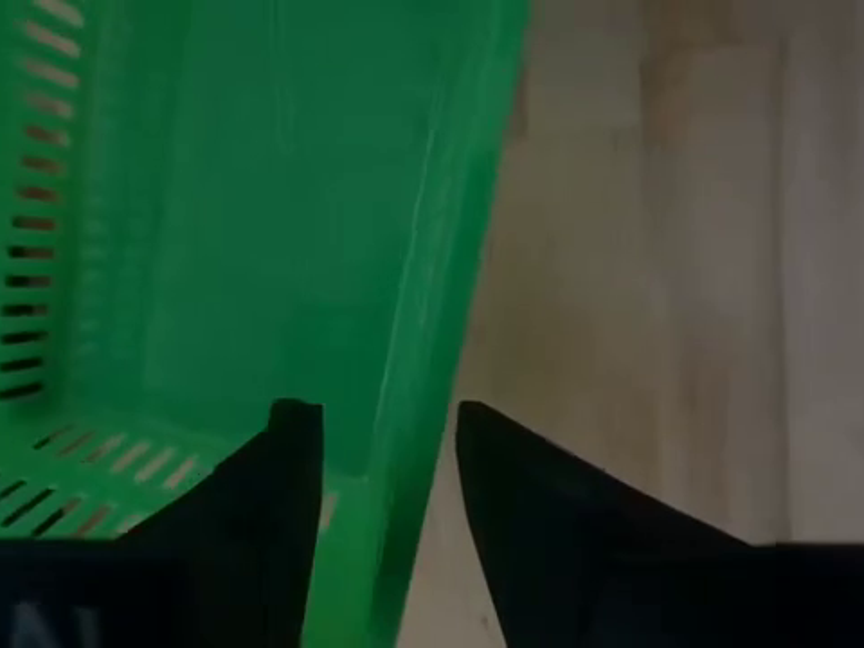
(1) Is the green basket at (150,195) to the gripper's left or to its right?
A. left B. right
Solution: A.
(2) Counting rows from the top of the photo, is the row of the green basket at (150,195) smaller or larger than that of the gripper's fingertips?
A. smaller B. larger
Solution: A.
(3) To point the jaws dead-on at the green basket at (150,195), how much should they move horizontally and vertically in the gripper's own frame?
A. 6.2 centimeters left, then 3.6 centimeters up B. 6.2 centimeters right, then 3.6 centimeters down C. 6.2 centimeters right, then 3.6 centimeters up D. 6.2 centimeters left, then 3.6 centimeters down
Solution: A.
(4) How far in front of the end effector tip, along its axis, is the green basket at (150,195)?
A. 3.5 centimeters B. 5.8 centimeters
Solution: B.
